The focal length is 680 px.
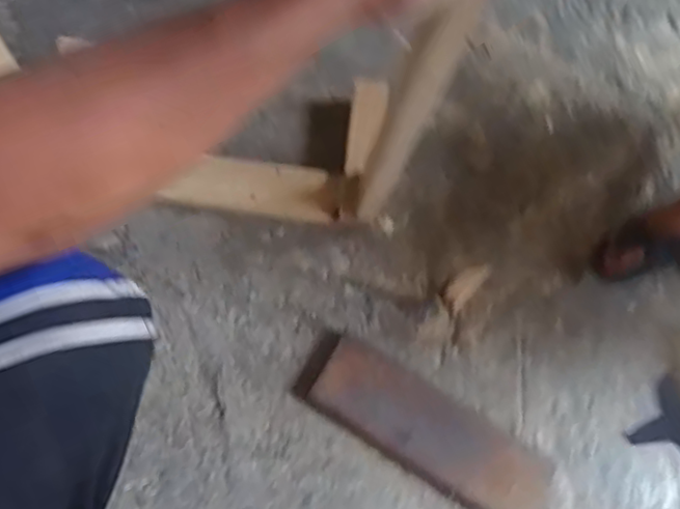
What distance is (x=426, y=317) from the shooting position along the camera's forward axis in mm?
799

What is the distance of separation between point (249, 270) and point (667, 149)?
557 mm

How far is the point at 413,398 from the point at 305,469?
13.6cm

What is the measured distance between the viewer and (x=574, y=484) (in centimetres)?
75.4

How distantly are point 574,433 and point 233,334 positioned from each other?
15.43 inches

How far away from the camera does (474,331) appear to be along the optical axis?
0.796 metres

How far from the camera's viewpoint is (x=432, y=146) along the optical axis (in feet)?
2.911

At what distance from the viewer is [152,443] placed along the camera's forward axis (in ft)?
2.328

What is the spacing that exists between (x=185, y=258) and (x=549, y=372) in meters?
0.434

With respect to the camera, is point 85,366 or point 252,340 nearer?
point 85,366

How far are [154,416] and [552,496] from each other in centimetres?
43.5

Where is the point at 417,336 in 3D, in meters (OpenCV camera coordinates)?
(0.087, 0.094, 0.789)

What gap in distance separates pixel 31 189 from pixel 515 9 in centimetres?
80.9

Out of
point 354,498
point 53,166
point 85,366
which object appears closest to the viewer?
point 53,166

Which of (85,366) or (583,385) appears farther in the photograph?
(583,385)

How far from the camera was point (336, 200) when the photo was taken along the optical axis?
803 mm

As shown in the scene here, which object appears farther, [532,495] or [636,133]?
[636,133]

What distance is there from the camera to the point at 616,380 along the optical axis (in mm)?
787

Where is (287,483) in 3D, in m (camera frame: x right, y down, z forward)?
(-0.057, 0.242, 0.710)

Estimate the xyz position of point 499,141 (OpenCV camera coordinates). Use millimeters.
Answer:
(203, -145, 902)

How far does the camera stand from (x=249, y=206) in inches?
31.28

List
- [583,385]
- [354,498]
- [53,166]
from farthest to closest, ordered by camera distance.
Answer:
[583,385] → [354,498] → [53,166]

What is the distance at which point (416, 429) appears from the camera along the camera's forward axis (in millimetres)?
719
